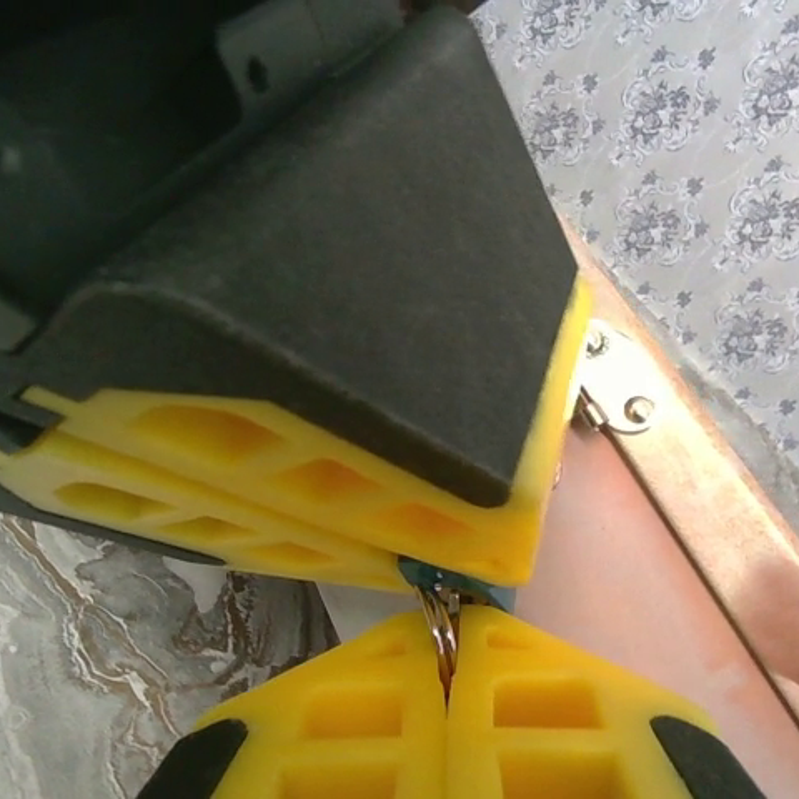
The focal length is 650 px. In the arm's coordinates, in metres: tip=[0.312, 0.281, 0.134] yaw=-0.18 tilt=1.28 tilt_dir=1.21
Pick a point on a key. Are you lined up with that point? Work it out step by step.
Key: at (440, 630)
Spot straight below the gripper: (445, 646)
Offset right in the picture ≈ -0.007 m
Offset up in the picture ≈ -0.003 m
Picture right, in the arm's axes = (cos(yaw), sin(yaw)) = (cos(-0.18), sin(-0.18)) = (0.984, -0.179)
Picture up, in the arm's axes = (-sin(yaw), cos(yaw)) = (0.179, 0.984)
Move = offset right × picture right + offset up × picture up = -0.007 × (0.984, -0.179) + (-0.003) × (0.179, 0.984) = (-0.007, -0.002) m
Target = tip + move = (0.312, 0.281) + (-0.007, -0.002) = (0.305, 0.279) m
Distance to move = √((-0.007)² + (-0.002)²) = 0.007 m
Lined up (within 0.02 m)? 0.007 < 0.02, so yes
